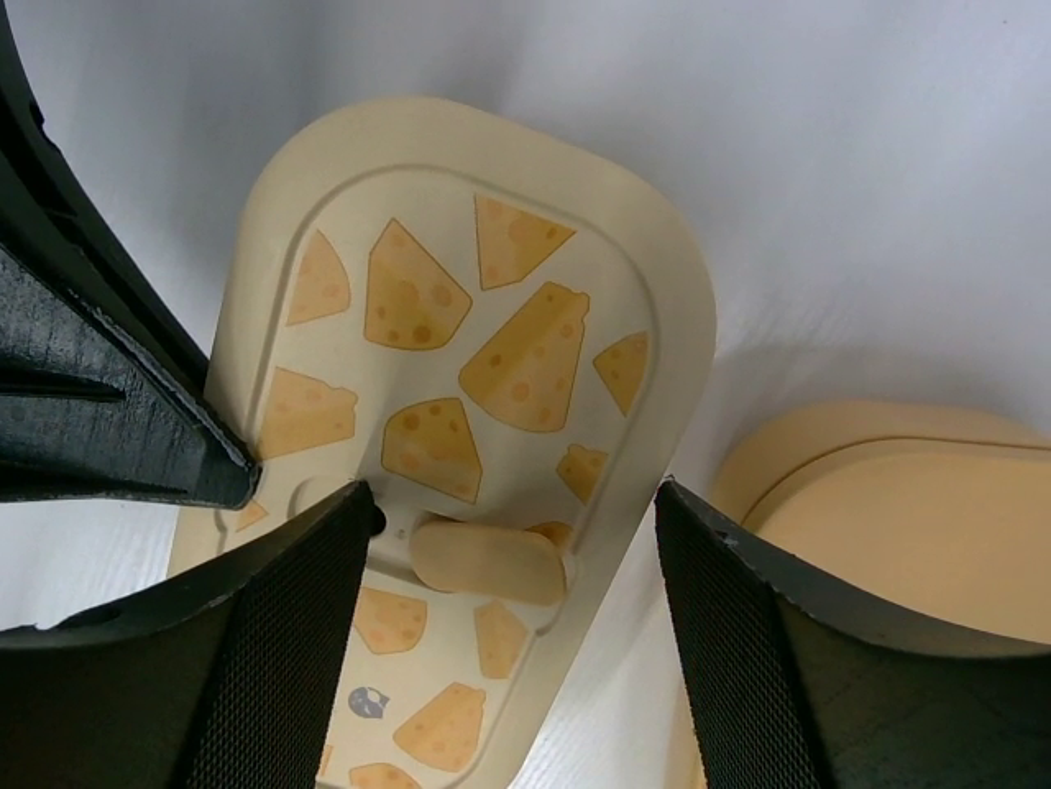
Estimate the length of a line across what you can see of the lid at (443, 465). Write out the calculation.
Real size ~ 10.4 cm
Edge pixels: (211, 361), (627, 548)
Size in pixels = sqrt((627 - 211)**2 + (548 - 361)**2) = 456 px
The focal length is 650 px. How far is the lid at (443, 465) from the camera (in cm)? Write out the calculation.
Depth = focal length * real size / size in pixels = 650 * 10.4 / 456 = 14.8 cm
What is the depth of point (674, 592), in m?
0.129
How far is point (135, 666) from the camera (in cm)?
5.8
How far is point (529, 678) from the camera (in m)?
0.164
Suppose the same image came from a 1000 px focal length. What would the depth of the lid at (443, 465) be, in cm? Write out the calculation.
Depth = focal length * real size / size in pixels = 1000 * 10.4 / 456 = 22.8 cm
